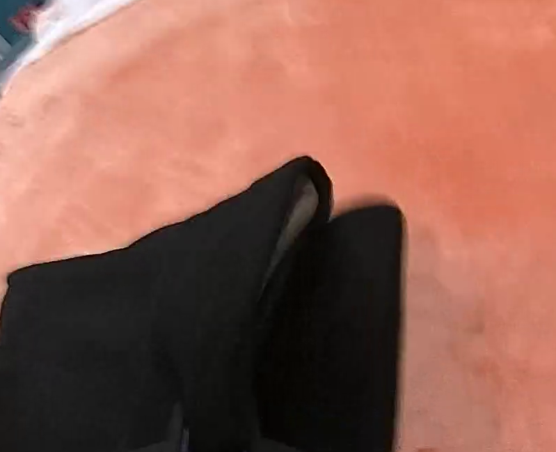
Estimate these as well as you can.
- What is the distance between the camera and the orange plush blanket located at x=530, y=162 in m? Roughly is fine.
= 0.23
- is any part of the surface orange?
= Yes, most of the surface is orange.
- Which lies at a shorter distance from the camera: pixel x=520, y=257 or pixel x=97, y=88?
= pixel x=520, y=257
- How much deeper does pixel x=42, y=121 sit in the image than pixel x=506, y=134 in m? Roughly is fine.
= 0.42
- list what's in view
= orange plush fabric, black item, white material in the corner
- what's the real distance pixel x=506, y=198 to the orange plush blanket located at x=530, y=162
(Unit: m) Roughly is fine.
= 0.04
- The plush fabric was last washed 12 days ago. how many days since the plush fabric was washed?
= It was last washed 12 days ago.
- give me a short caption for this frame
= Black item on soft fabric
